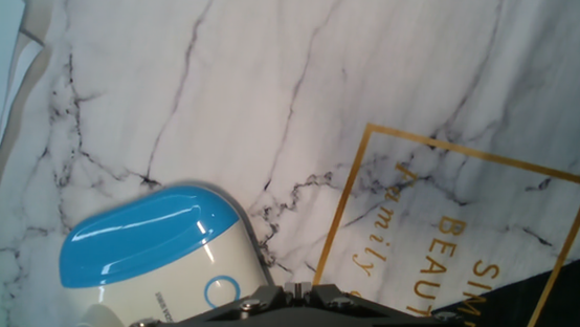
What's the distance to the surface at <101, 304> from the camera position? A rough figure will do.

0.37 m

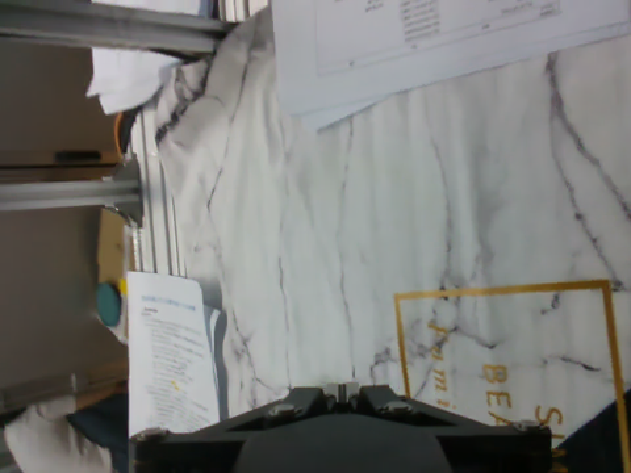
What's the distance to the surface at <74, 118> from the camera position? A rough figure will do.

1.92 m

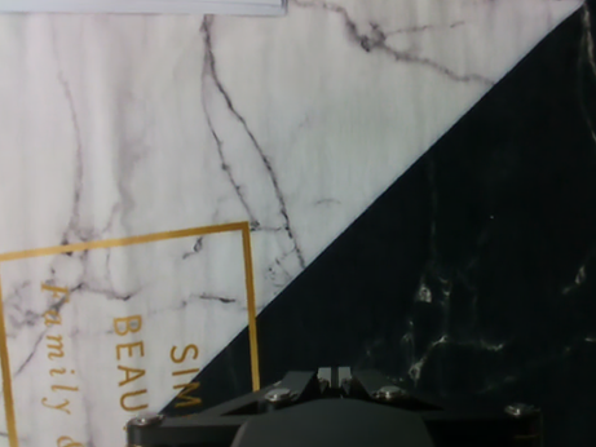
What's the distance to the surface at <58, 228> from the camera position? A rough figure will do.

0.42 m

